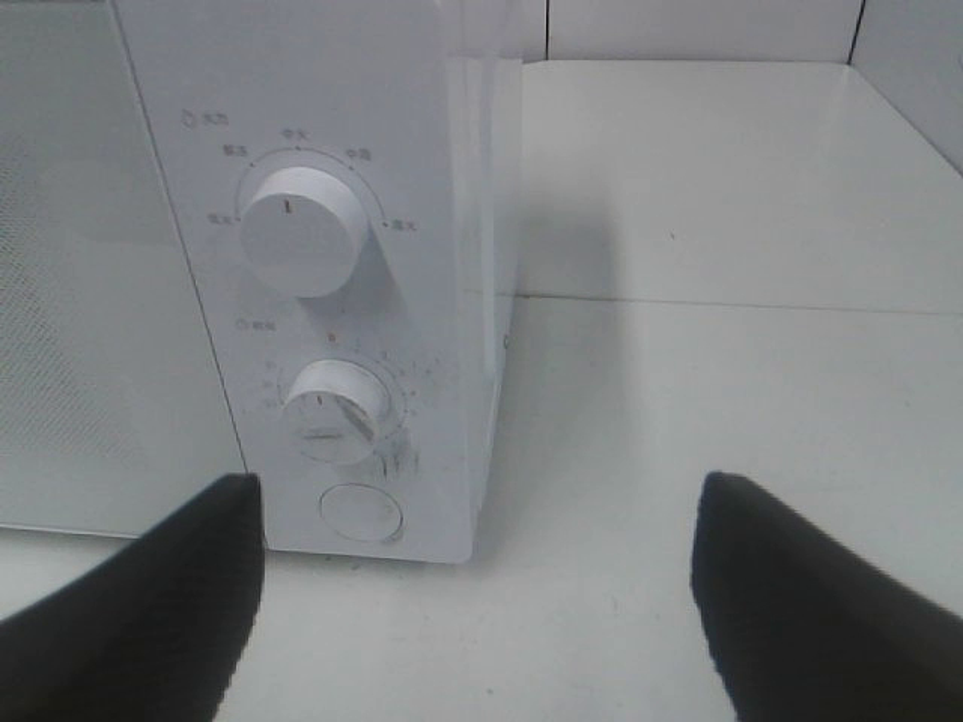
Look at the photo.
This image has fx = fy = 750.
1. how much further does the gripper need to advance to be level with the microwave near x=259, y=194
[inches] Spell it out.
Five inches
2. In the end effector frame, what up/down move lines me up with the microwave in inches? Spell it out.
One inch up
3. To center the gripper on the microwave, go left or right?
Left
